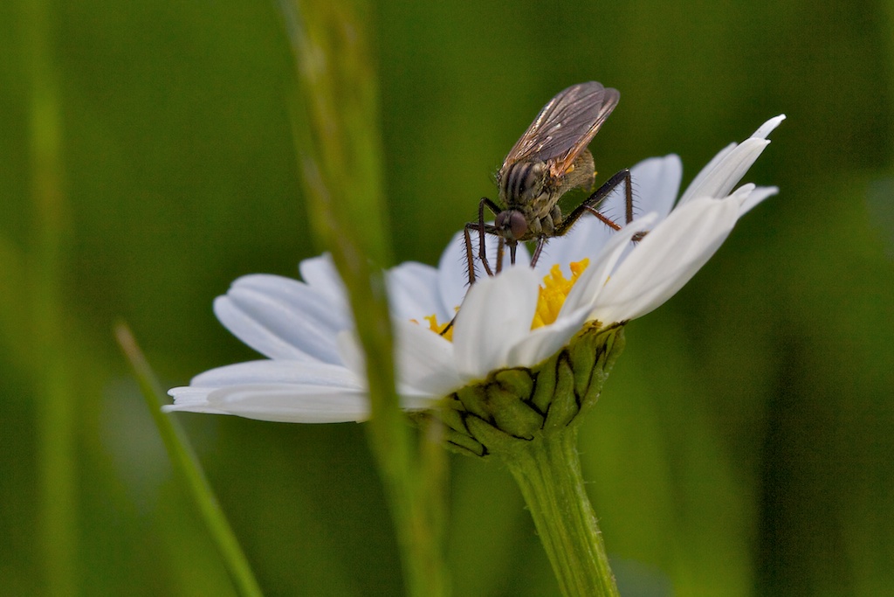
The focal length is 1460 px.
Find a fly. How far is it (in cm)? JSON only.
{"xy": [548, 177], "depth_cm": 8.1}
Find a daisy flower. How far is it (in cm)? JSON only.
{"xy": [482, 312], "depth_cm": 6.0}
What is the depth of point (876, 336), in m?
0.085
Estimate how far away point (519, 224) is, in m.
0.078
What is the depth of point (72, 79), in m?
0.107
